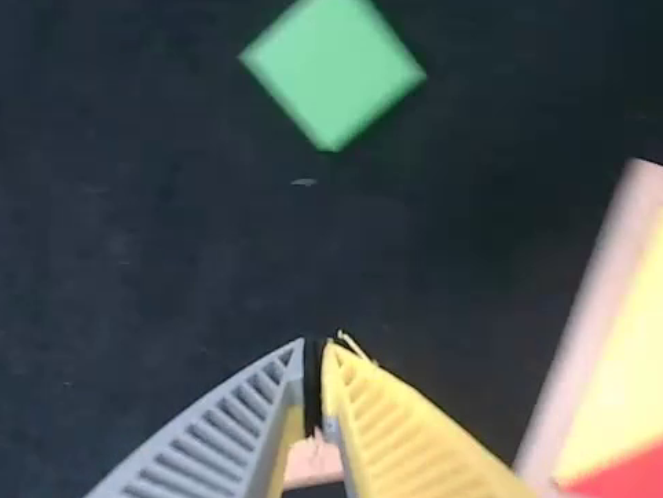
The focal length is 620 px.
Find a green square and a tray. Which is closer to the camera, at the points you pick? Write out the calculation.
Green square: pixel (332, 63), depth ≈ 17.4 cm
Tray: pixel (608, 300), depth ≈ 19.5 cm
Compare the depths: 17.4 < 19.5
Closer: green square
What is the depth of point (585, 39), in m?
0.180
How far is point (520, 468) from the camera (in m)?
0.209
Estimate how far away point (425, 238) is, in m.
0.192
